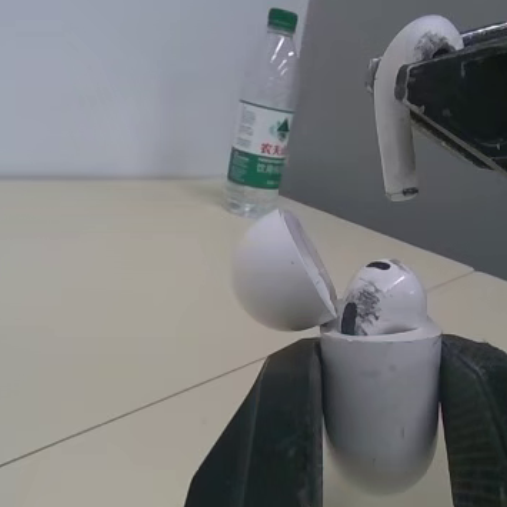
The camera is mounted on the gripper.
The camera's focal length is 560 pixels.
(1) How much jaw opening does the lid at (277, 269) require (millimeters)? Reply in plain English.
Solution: A grasp on the lid at (277, 269) requires a jaw opening of about 15 mm.
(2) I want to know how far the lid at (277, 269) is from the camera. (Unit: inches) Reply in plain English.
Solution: The distance from the camera to the lid at (277, 269) is 3.4 in.
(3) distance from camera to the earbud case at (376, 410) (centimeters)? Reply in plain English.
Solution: The distance between the lens and the earbud case at (376, 410) is 8.7 cm.
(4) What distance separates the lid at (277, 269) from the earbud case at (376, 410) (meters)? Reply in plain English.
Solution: Measured point to point, the lid at (277, 269) and the earbud case at (376, 410) are 0.027 m apart.
